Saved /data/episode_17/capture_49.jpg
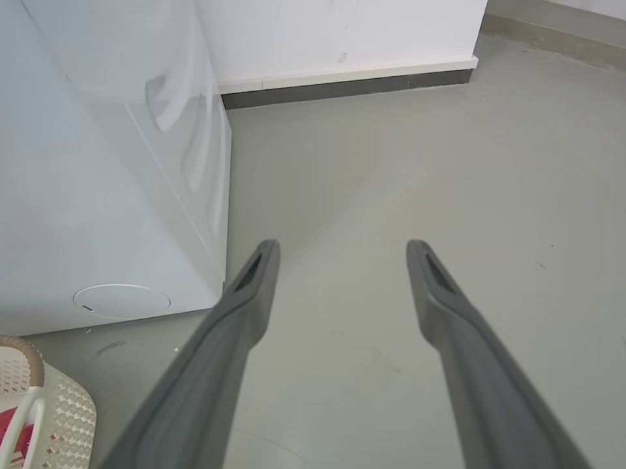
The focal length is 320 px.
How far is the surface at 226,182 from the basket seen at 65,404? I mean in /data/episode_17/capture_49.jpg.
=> Roughly 44.3 cm.
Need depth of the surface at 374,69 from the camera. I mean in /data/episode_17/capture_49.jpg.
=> Roughly 82.0 cm.
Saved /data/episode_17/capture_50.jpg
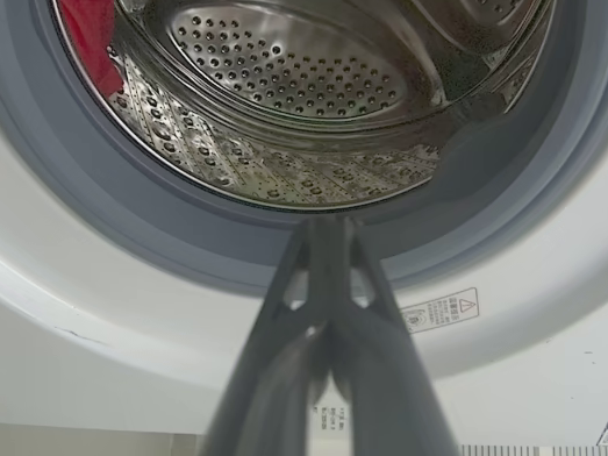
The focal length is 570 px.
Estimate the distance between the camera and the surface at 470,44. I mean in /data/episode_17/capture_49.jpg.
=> Roughly 79.4 cm.
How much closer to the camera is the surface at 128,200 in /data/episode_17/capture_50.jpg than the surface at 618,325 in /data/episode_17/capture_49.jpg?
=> 9.4 cm.
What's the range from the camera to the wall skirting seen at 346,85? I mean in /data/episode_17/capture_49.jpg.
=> Roughly 85.4 cm.
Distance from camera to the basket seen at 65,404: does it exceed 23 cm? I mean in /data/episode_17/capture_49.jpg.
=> Yes.
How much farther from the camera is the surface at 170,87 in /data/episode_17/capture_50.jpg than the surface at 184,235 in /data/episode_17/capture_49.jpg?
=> 30.6 cm.
